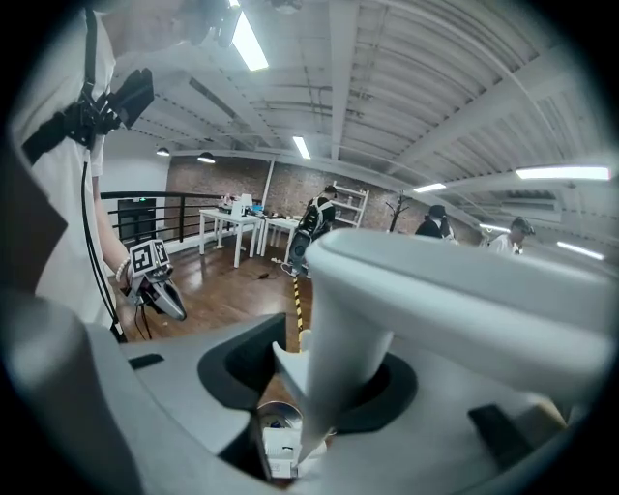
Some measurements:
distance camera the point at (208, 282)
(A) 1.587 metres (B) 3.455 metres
(A) 1.587 metres
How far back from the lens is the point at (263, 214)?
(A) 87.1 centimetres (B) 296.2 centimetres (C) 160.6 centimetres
(B) 296.2 centimetres
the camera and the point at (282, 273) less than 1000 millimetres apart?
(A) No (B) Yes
(A) No
